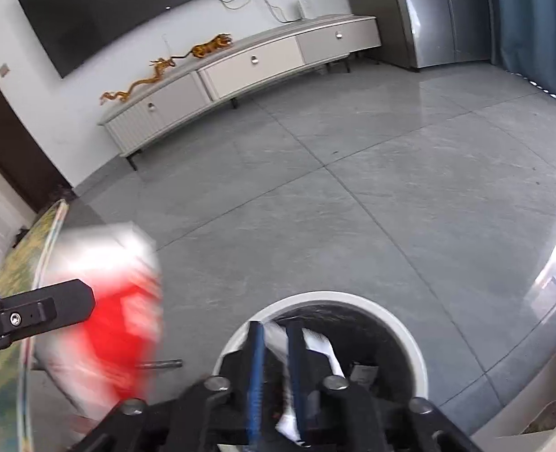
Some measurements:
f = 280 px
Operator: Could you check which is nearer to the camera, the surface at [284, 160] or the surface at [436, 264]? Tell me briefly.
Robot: The surface at [436, 264] is nearer.
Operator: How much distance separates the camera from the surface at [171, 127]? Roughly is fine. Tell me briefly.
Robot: It's about 1.48 m away.
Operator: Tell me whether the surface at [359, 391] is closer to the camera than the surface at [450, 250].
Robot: Yes.
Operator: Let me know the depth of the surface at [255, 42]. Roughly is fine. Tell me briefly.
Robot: About 1.32 m from the camera.
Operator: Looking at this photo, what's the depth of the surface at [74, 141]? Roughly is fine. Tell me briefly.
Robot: Roughly 1.50 m from the viewpoint.
